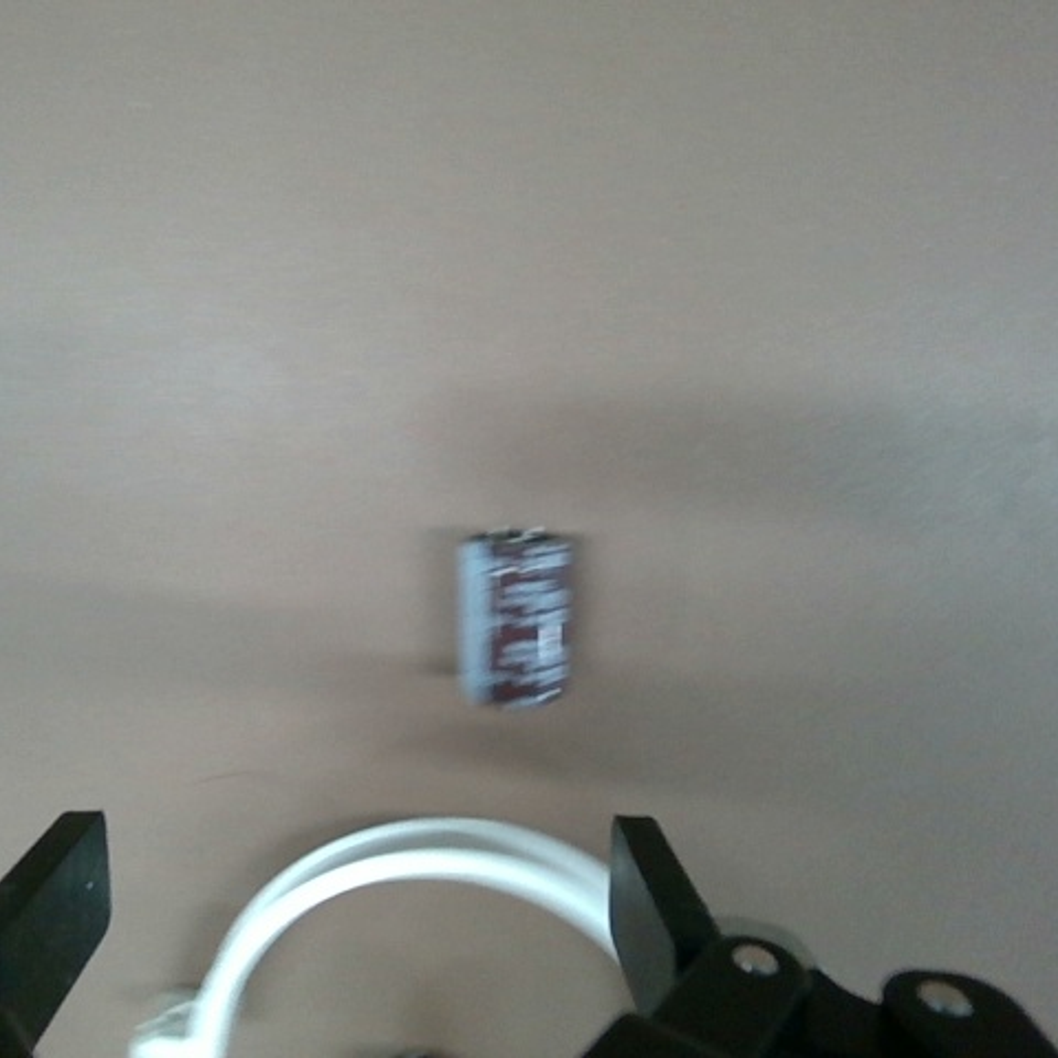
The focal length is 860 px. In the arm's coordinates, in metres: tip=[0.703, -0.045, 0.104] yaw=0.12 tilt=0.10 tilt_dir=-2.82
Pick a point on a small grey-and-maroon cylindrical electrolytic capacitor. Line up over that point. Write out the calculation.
Small grey-and-maroon cylindrical electrolytic capacitor: at (521, 618)
Where the gripper would land: (414, 698)
Error right in the picture ≈ 0.032 m
Error up in the picture ≈ 0.031 m
Picture right, in the arm's axes = (cos(yaw), sin(yaw)) = (cos(0.12), sin(0.12)) = (0.993, 0.120)
Picture up, in the arm's axes = (-sin(yaw), cos(yaw)) = (-0.120, 0.993)
Move = error right × picture right + error up × picture up = 0.032 × (0.993, 0.120) + 0.031 × (-0.120, 0.993) = (0.028, 0.035) m
Target = tip + move = (0.703, -0.045) + (0.028, 0.035) = (0.731, -0.010) m
Length of the move = √(0.028² + 0.035²) = 0.045 m
Lined up before the move (within 0.02 m)? 0.045 ≥ 0.02, so no
